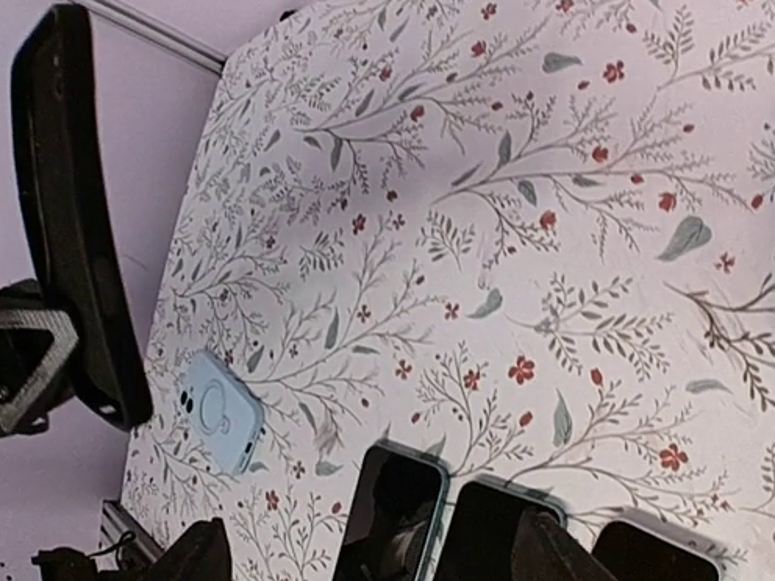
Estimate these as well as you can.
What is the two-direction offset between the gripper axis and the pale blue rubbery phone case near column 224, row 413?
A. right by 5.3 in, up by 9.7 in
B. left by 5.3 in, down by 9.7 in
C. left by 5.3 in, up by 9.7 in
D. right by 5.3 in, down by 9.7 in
B
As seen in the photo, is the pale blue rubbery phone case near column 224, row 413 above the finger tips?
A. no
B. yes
B
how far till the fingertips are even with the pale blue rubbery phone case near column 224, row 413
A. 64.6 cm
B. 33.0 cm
B
